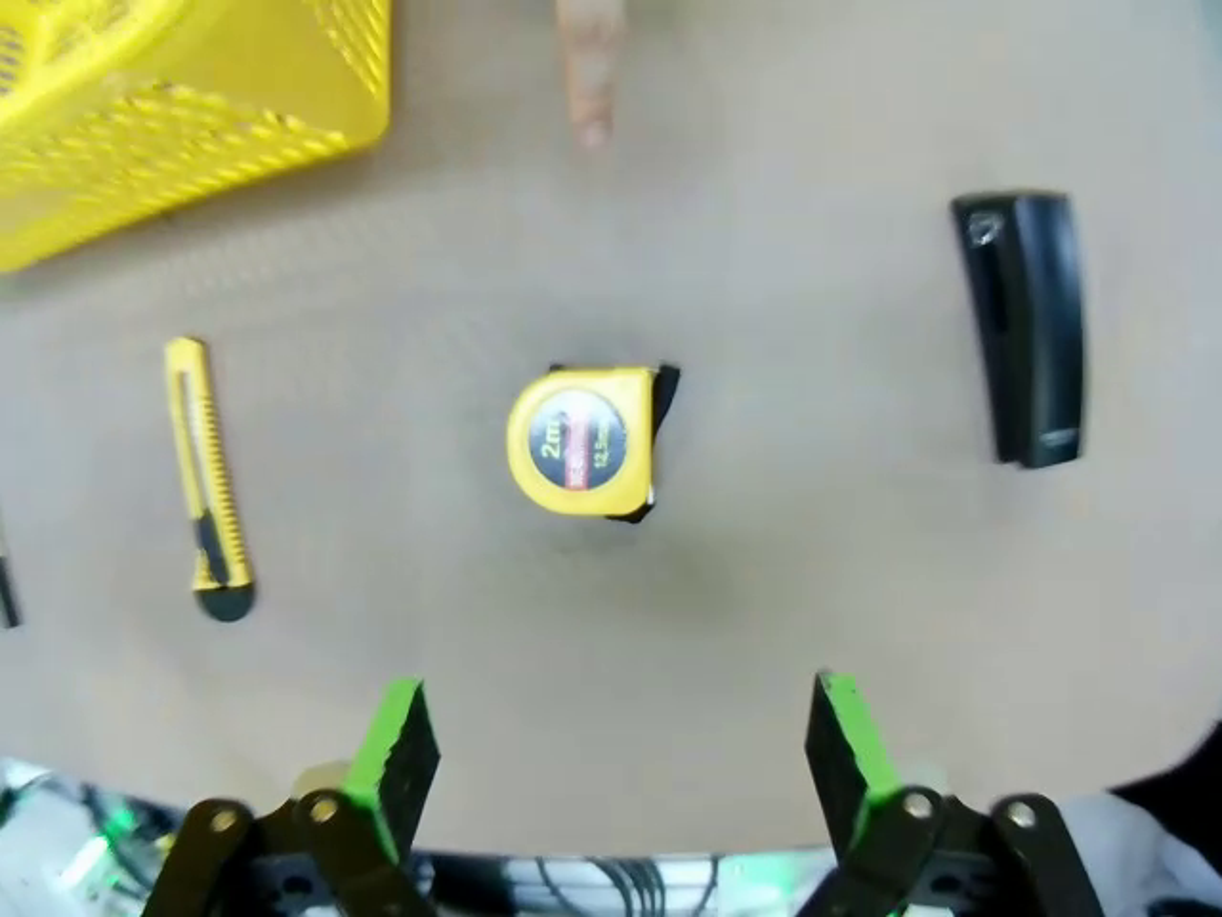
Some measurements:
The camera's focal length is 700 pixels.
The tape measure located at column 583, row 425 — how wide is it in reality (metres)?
~0.058 m.
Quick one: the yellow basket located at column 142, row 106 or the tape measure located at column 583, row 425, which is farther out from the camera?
The tape measure.
